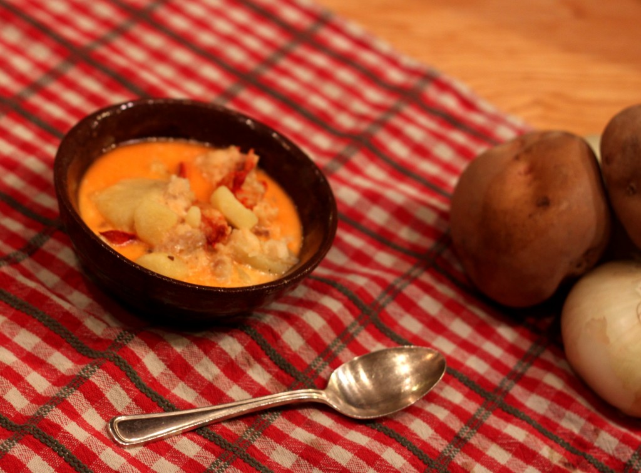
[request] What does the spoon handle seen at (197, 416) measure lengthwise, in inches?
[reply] About 4 inches
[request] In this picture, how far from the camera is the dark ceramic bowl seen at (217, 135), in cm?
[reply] About 59 centimetres
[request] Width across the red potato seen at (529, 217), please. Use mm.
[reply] About 83 millimetres
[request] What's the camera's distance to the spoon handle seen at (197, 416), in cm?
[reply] About 50 centimetres
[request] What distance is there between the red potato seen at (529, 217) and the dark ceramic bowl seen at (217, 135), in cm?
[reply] About 17 centimetres
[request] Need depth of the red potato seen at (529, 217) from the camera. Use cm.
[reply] About 57 centimetres
